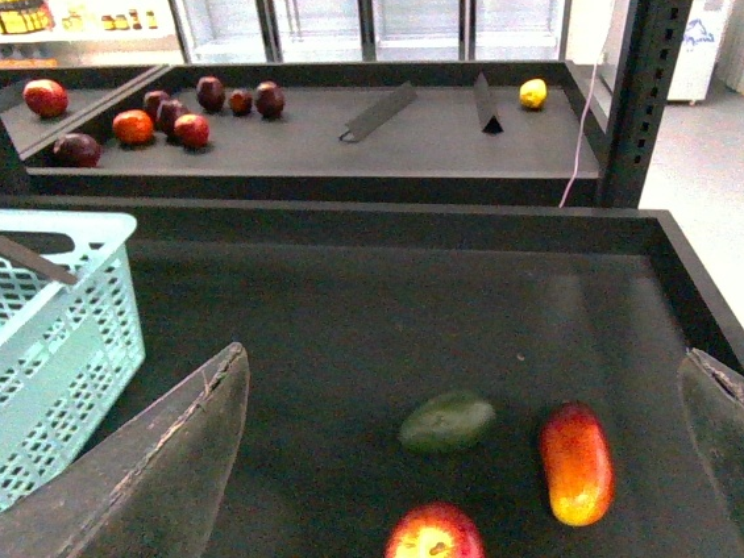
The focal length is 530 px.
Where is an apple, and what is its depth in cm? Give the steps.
Pixel: (46, 98)
Edges: (45, 79), (45, 117)
Span in the image = 117 − 79 = 38 px
Physical span ≈ 10.2 cm
Distance from the camera = focal length × physical span ÷ span in the image = 530 × 10.2 ÷ 38 = 142.3 cm
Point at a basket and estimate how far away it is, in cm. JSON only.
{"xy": [70, 340], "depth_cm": 48.9}
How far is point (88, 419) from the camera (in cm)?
53.3
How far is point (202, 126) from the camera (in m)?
1.197
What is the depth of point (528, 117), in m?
1.297
